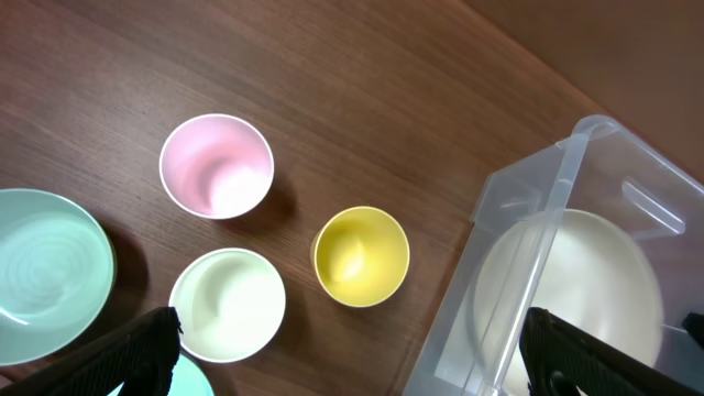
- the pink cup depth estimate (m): 0.33
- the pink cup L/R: left
